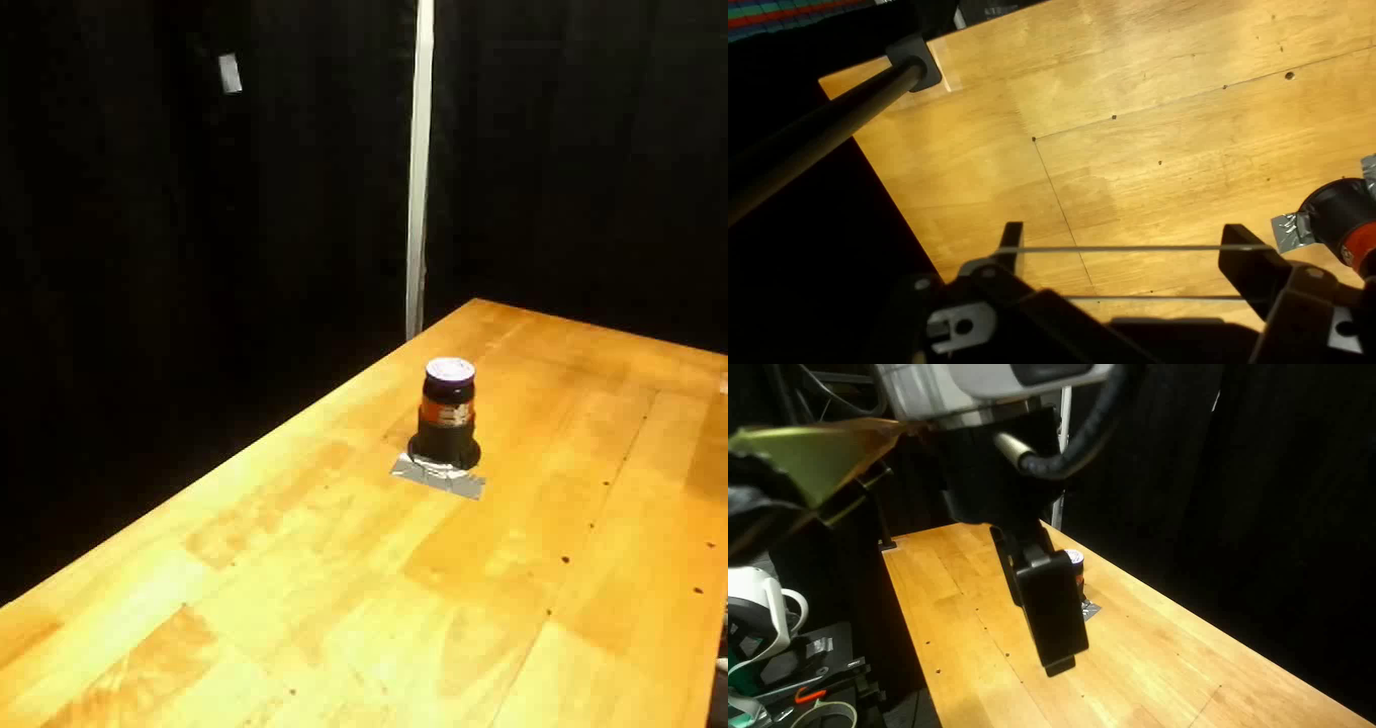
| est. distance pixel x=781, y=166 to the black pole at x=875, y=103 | 0.12 m |
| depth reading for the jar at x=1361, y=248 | 0.43 m |
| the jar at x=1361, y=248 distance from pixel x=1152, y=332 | 0.47 m |
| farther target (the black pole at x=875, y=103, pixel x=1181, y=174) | pixel x=1181, y=174 |
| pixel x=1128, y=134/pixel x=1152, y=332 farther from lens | pixel x=1128, y=134 |
